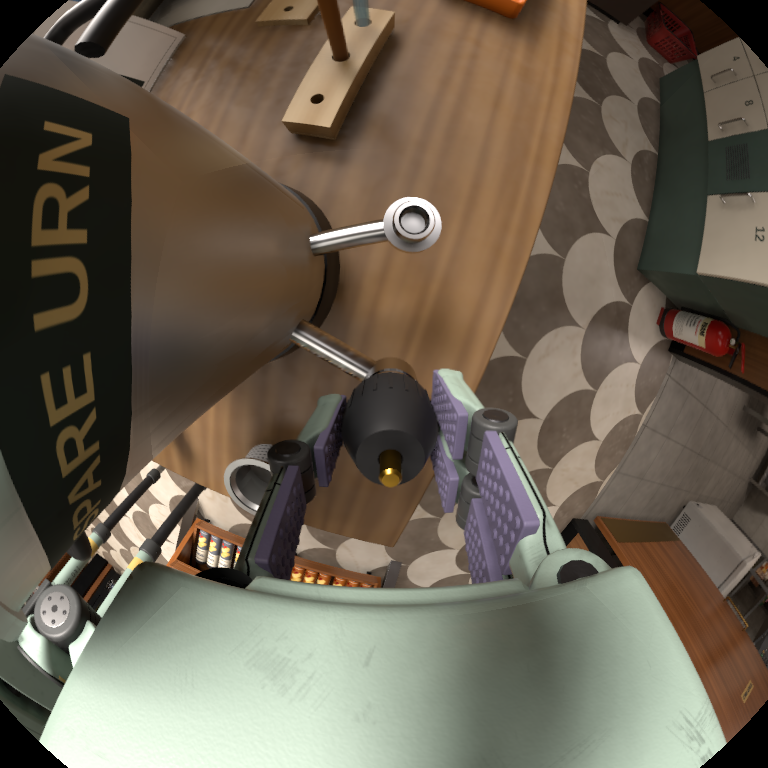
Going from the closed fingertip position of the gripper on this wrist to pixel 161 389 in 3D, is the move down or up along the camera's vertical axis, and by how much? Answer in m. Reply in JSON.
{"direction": "up", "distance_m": 0.019}

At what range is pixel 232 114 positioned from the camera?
164 mm

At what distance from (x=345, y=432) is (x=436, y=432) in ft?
0.125

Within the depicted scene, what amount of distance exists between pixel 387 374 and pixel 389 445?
0.134ft

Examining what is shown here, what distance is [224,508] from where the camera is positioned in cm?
135.7

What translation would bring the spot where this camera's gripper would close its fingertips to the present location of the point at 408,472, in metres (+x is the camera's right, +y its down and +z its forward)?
(0.007, 0.014, -0.017)

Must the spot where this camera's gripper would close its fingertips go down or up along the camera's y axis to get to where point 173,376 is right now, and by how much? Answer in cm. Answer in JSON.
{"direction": "up", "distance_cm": 2.2}

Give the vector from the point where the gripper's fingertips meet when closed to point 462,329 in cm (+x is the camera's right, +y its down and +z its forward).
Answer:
(6.1, -6.4, 10.3)

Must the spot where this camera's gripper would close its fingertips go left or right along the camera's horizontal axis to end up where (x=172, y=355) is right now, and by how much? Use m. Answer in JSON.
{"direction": "left", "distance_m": 0.049}

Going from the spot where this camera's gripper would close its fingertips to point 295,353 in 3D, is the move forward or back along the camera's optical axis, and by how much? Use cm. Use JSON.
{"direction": "forward", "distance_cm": 11.2}

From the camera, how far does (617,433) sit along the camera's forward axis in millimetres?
1172

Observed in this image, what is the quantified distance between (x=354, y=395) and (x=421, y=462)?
0.143ft

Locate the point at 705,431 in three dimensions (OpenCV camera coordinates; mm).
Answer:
(2215, 327, 1184)

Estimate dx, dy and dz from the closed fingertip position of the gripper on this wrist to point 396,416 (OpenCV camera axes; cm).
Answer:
(0.2, -0.8, -1.9)

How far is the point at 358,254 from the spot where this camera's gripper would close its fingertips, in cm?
14.7

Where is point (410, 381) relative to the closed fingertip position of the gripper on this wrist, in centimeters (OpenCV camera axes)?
(1.0, -2.1, 0.7)

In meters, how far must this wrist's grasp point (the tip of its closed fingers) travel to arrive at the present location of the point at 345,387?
0.128

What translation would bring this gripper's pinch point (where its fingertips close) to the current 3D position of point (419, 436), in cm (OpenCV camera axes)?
(1.1, -0.1, -2.0)

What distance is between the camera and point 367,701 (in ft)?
0.060

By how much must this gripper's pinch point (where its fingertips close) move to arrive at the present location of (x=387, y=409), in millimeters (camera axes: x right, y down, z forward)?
(-1, -10, -16)
